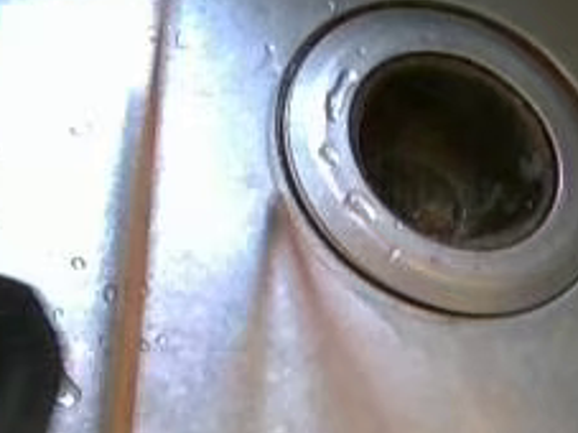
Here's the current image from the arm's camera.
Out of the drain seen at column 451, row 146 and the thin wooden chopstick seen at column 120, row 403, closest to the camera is the thin wooden chopstick.
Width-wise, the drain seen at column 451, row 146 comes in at 10.0 centimetres.
